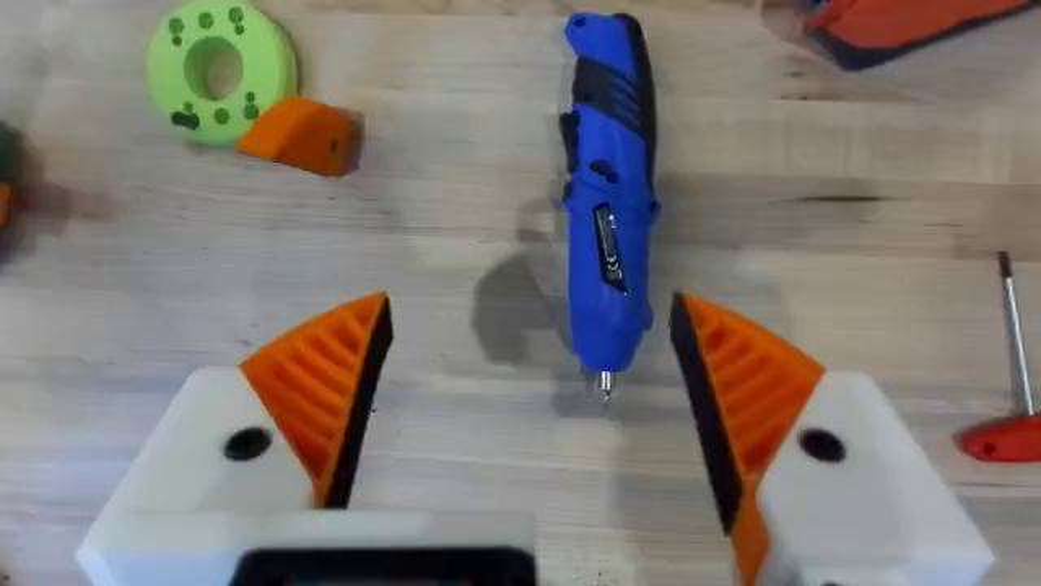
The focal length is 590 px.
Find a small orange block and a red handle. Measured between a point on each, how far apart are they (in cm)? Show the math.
Small orange block: pixel (301, 135), depth ≈ 31.3 cm
Red handle: pixel (1002, 440), depth ≈ 35.3 cm
Difference in the image plane ≈ 43.6 cm
Depth difference = 35.3 - 31.3 = 4.0 cm
Distance = √(difference in the image plane² + depth difference²) = √(43.6² + 4.0²) = 43.8 cm
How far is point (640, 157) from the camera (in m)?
0.332
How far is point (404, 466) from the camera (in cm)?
39.3
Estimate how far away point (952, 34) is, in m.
0.345
